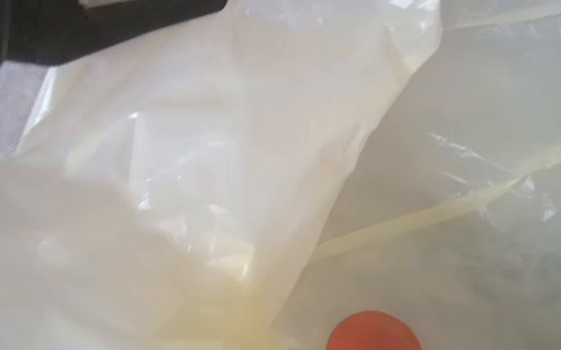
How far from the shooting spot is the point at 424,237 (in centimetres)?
25.3

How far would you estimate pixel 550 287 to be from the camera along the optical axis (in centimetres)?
22.9

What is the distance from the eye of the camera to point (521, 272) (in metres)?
0.235

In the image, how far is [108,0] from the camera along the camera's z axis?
0.466 feet

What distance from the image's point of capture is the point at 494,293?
9.20 inches

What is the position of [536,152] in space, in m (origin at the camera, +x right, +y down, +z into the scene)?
(0.122, -0.010, 0.253)

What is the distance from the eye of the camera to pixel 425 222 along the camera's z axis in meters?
0.255

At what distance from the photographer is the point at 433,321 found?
234 millimetres

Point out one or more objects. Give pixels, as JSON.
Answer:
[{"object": "open bag", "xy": [133, 281]}]

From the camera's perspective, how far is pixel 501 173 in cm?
25.5
